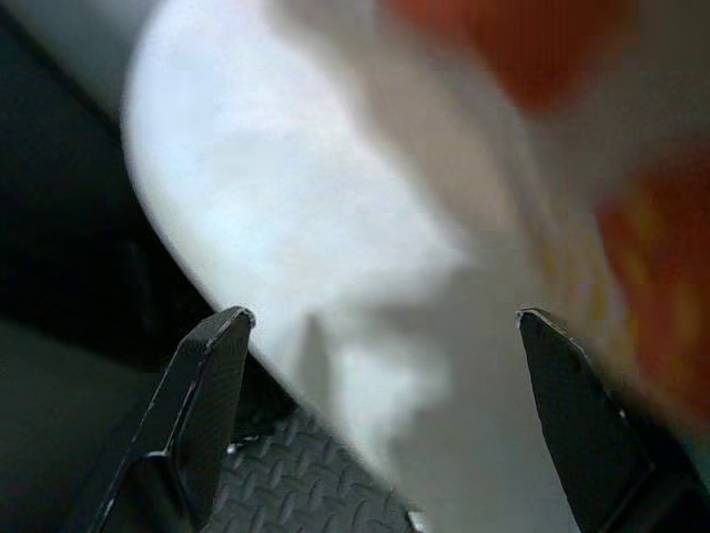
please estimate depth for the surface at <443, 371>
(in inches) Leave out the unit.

5.5

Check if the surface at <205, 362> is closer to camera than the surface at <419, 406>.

Yes

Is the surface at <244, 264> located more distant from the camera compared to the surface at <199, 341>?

Yes

